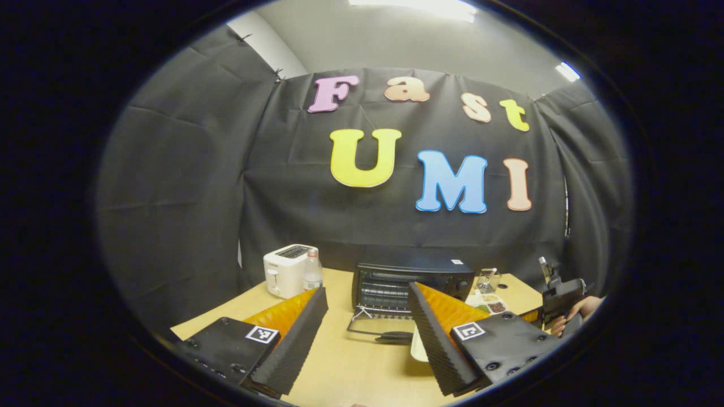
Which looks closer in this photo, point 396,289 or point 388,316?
point 388,316

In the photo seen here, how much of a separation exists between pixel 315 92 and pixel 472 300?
1497 millimetres

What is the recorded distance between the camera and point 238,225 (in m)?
0.820

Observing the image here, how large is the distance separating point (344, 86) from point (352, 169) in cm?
67.4

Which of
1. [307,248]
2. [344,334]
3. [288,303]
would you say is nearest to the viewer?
[288,303]

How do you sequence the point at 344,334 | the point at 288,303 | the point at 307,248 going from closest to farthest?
1. the point at 288,303
2. the point at 344,334
3. the point at 307,248

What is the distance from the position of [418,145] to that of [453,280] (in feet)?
2.297

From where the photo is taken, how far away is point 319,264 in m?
0.522

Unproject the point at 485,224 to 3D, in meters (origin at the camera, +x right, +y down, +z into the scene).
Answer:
(0.617, 0.097, 0.745)

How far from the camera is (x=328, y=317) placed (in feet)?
1.498

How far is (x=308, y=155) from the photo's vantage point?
34.77 inches

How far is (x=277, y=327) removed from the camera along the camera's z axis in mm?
73

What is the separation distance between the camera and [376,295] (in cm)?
54.9

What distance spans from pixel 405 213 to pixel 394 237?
137mm

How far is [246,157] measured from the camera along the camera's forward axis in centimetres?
89.3

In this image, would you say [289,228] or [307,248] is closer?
[307,248]

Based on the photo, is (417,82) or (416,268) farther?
(417,82)

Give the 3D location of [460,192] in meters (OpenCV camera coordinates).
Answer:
(0.475, -0.083, 0.779)

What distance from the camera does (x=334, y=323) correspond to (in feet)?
1.401

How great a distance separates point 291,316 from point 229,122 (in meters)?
1.096

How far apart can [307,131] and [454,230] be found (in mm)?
963

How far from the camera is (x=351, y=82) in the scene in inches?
35.40

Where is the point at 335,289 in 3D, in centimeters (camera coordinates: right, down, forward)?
(-10.6, 36.9, 64.7)
